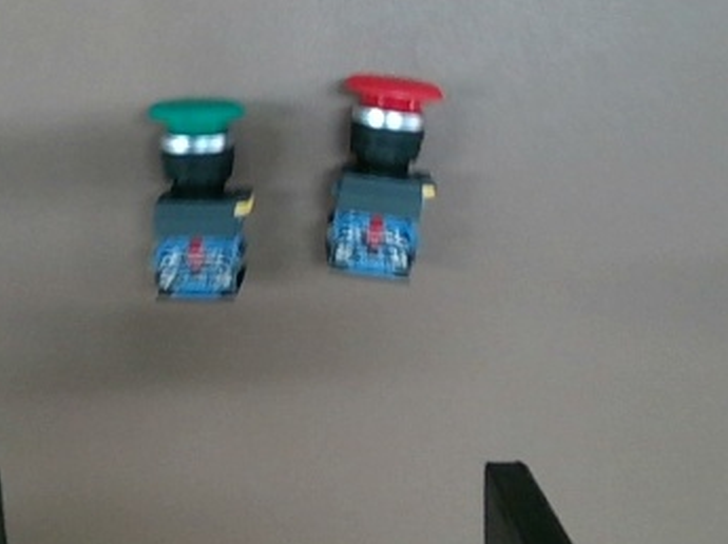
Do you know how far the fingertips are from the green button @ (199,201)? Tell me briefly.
About 6.7 inches straight-line.
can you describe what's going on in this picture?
two mushroom-head push buttons, a green one on the left and a red one on the right, lie on a plain grayish-brown surface. each has a silver ring, a black neck and a see-through blue section at the bottom with a bit of red in it. dark gripper parts poke in at the bottom of the slightly blurry view.
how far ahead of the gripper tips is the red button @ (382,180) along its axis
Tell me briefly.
Roughly 6.3 inches ahead of the tips.
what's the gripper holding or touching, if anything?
nothing that can be seen
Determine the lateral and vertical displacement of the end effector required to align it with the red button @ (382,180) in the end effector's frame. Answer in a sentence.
Shift 1.8 inches to the right and 1.7 inches up.
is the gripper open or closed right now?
it looks open
